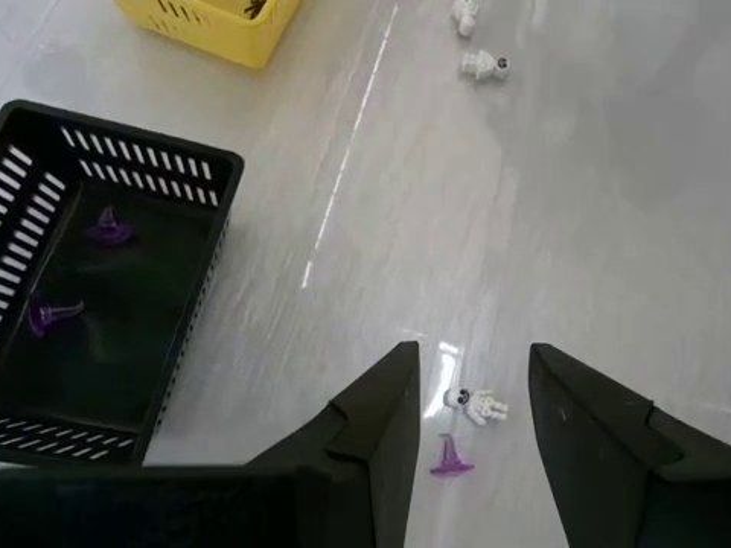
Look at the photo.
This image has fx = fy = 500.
Operator: Horizontally in the photo, is the path from the black basket at (54, 398) to the white skeleton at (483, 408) to the right or to the left?
a: right
b: left
Robot: a
Operator: Moving the gripper 4.5 centimeters ahead, are its fingertips left short of the black basket at (54, 398)?
a: Yes
b: No
Robot: a
